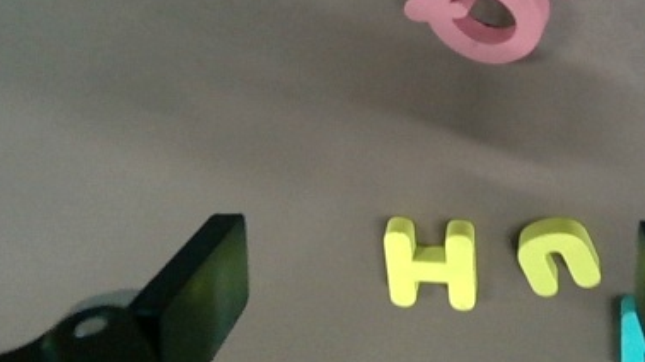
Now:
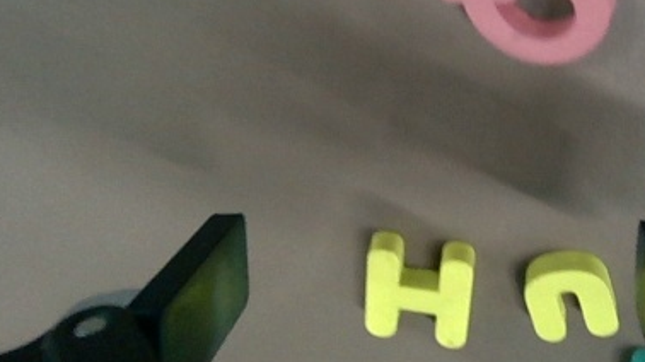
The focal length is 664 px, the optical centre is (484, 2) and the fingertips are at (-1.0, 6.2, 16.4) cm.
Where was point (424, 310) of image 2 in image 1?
[437, 280]
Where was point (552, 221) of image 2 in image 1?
[532, 190]
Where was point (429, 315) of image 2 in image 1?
[441, 283]
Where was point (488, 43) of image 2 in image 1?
[452, 50]
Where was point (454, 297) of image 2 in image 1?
[461, 267]
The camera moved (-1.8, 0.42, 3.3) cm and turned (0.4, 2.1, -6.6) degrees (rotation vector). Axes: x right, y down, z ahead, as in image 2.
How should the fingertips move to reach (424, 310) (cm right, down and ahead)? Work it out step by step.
In image 1: (437, 280)
Lens distortion: small
With the camera's turn undone = (437, 280) rotated by (-0.4, -2.1, 6.6) degrees = (380, 278)
Shift in x = 380 − 424 = -44 px
Pixels from centre = 380 − 484 = -104 px
Depth = (focal length × move right − pixels from centre × move ahead) / shift = (664 × (-1.8) − (-104) × 3.3) / (-44) = (-1195.2 − (-343.2)) / (-44) = -852 / (-44) = 19.4 cm
Right of the camera = (x − centre x) × depth / focal length = (424 − 484) × 19.4 / 664 = -1.8 cm
Down from the camera = (y − centre y) × depth / focal length = (310 − 2) × 19.4 / 664 = 9.0 cm
Offset = (right, down, depth) − fingertips = (-1.8, 9.0, 19.4) − (-1.0, 6.2, 16.4) = (-0.8, 2.8, 3.0) cm
If I closed now, would that point be between the fingertips? no
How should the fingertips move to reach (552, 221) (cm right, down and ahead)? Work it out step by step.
In image 1: (532, 190)
Lens distortion: small
With the camera's turn undone = (532, 190) rotated by (-0.4, -2.1, 6.6) degrees = (486, 198)
Shift in x = 486 − 552 = -66 px
Pixels from centre = 486 − 484 = 2 px
Depth = (focal length × move right − pixels from centre × move ahead) / shift = (664 × (-1.8) − 2 × 3.3) / (-66) = (-1195.2 − 6.6) / (-66) = -1201.8 / (-66) = 18.2 cm
Right of the camera = (x − centre x) × depth / focal length = (552 − 484) × 18.2 / 664 = 1.9 cm
Down from the camera = (y − centre y) × depth / focal length = (221 − 2) × 18.2 / 664 = 6.0 cm
Offset = (right, down, depth) − fingertips = (1.9, 6.0, 18.2) − (-1.0, 6.2, 16.4) = (2.9, -0.2, 1.8) cm
If I closed now, would that point be between the fingertips? no
